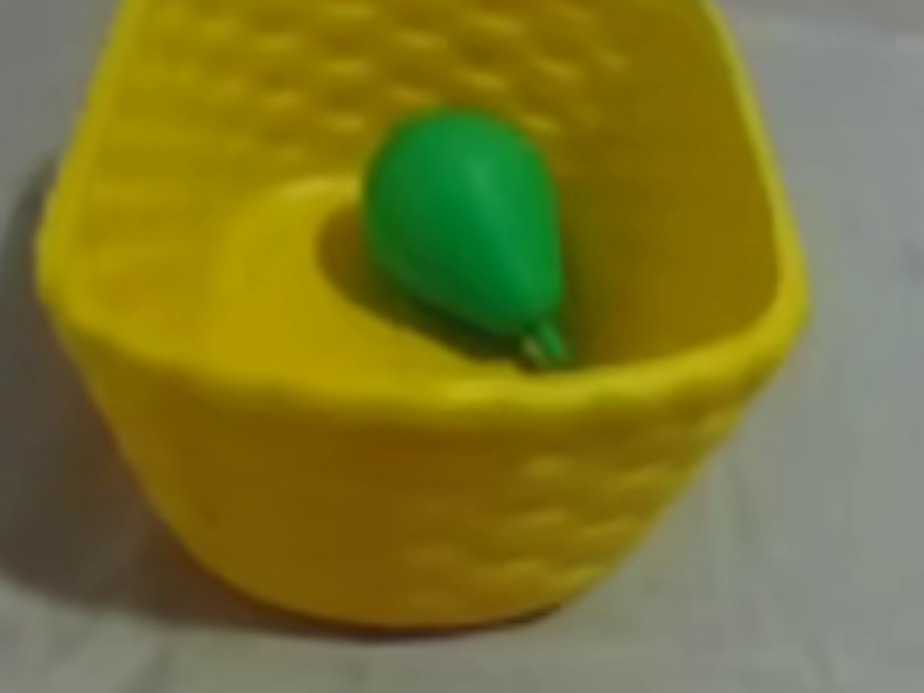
**What's the range from the camera to the basket? Use m. Format: JSON**
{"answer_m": 0.32}

**Do you know how wide the pear is? Use m. Format: JSON**
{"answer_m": 0.06}

